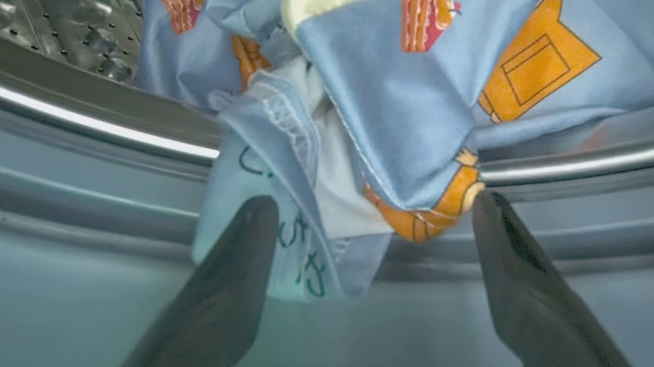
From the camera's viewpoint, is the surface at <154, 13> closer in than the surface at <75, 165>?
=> No
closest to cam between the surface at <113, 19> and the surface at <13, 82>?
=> surface at <13, 82>
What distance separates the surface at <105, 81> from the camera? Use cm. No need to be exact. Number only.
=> 15
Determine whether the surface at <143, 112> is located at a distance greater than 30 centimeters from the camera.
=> No
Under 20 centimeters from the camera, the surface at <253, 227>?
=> Yes
